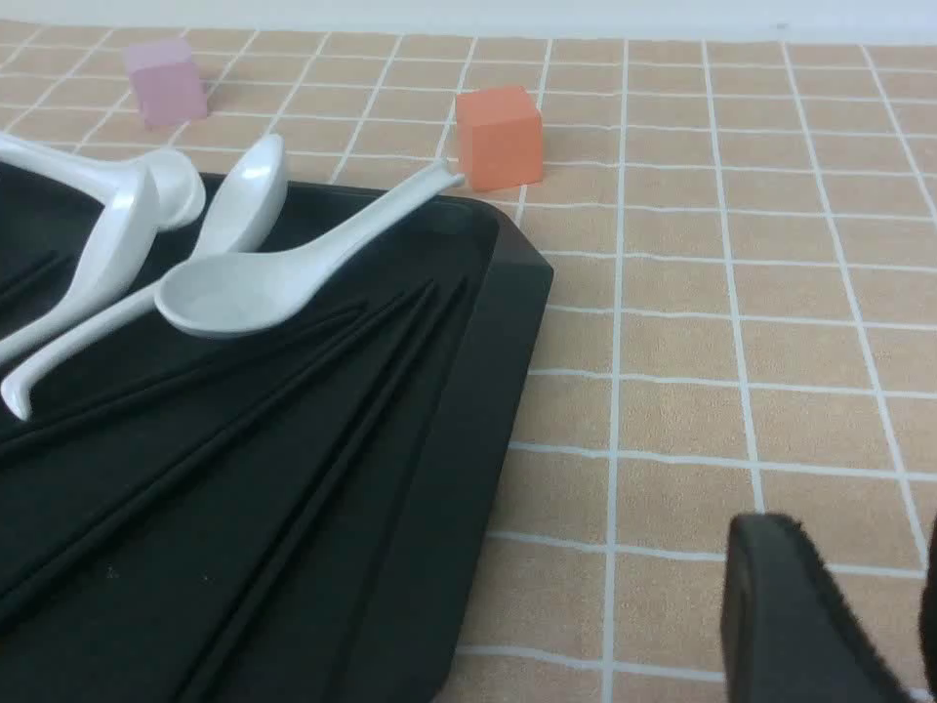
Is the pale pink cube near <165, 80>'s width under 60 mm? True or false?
true
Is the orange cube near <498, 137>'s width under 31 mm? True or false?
false
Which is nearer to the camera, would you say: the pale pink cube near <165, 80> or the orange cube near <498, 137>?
the orange cube
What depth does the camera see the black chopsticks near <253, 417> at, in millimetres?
around 339 mm
